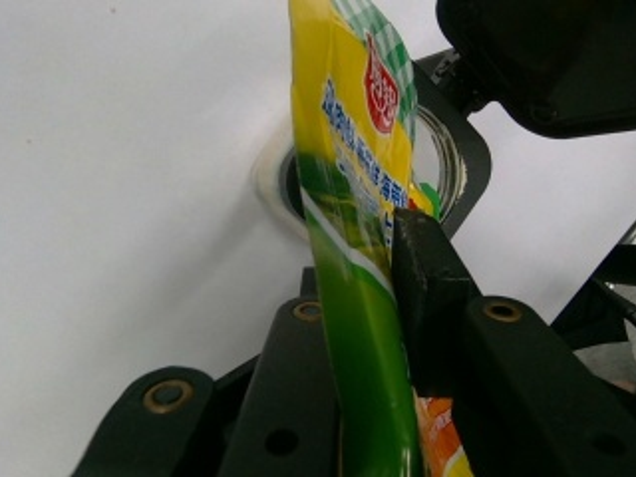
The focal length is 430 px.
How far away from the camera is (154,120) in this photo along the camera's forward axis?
212mm

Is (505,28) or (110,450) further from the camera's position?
(505,28)

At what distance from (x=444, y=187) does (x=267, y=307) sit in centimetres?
12.1

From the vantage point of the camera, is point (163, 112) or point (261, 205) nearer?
point (163, 112)

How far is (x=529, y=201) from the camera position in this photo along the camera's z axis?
0.293 m

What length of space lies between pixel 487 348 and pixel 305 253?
18.6 centimetres

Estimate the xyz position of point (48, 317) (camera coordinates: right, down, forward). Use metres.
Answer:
(-0.129, 0.038, 0.212)

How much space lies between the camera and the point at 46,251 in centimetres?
20.7

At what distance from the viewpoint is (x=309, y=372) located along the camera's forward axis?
62 millimetres

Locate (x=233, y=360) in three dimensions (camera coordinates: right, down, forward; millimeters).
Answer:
(-47, 69, 245)

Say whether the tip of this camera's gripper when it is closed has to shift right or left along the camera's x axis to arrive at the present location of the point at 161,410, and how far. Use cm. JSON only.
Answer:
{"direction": "left", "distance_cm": 3.5}

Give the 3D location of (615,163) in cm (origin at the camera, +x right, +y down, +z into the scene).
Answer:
(22.2, -5.6, 31.1)

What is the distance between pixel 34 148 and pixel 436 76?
7.06 inches

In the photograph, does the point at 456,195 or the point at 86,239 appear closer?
the point at 456,195

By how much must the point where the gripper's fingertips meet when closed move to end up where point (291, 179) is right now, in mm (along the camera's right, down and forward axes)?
(-24, -23, 47)

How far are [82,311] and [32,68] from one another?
0.113 meters

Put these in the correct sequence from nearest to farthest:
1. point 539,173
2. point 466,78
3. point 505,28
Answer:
point 505,28, point 466,78, point 539,173

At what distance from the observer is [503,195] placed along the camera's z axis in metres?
0.286

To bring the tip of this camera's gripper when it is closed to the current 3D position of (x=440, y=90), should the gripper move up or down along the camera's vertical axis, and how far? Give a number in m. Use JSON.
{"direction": "up", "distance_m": 0.060}

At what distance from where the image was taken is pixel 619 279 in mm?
512

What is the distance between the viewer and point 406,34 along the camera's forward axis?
0.807 feet

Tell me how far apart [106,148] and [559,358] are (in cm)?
20.8

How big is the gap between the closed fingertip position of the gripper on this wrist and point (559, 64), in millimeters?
89

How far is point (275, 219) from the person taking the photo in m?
0.239

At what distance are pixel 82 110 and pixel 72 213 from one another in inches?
1.90

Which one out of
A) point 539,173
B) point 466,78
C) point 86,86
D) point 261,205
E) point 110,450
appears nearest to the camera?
point 110,450

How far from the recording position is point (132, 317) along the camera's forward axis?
22.4cm
